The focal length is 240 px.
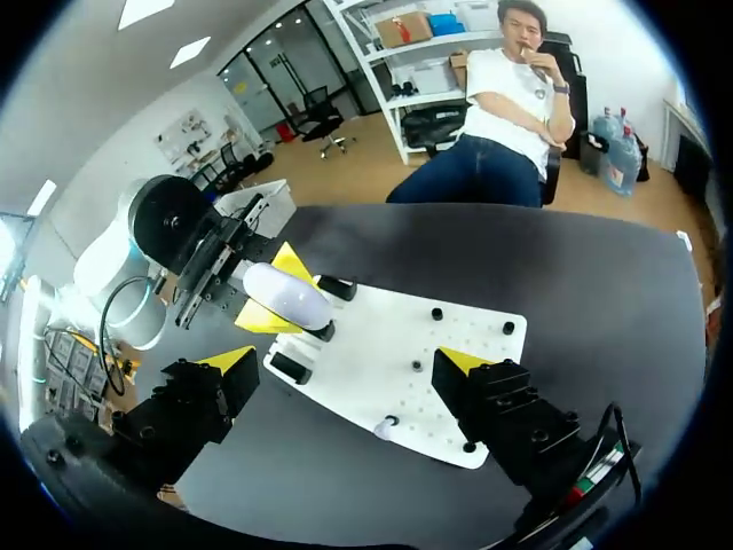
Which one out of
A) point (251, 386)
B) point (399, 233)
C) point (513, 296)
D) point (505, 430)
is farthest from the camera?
point (399, 233)

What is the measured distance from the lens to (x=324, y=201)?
6.772ft

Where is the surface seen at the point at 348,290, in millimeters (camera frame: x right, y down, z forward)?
(-5, 29, 302)

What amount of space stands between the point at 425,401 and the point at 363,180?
2.018 m

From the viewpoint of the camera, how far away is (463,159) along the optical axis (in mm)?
751

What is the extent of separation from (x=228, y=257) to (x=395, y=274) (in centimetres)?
21.0

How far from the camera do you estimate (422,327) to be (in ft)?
0.824

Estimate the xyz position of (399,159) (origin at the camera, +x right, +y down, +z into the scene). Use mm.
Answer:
(412, -961, 2004)

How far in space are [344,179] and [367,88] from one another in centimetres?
199.6

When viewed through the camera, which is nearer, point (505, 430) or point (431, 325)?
point (505, 430)

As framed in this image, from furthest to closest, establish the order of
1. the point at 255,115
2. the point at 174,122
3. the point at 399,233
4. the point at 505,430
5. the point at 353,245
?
the point at 255,115 → the point at 174,122 → the point at 353,245 → the point at 399,233 → the point at 505,430

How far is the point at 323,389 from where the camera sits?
0.826 feet

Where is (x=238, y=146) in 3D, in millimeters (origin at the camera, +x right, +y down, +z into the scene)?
(-2075, -2196, 3664)

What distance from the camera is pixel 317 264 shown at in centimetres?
40.0

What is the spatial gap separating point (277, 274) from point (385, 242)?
0.252 metres

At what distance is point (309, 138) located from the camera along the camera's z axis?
2.385 metres

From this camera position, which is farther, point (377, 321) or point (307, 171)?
point (307, 171)

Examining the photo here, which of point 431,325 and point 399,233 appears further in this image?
point 399,233

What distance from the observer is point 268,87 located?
3140 mm

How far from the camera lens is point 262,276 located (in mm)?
135

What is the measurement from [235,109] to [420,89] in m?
3.773

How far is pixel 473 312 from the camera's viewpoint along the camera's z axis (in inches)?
9.20

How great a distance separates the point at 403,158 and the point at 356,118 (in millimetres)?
2170
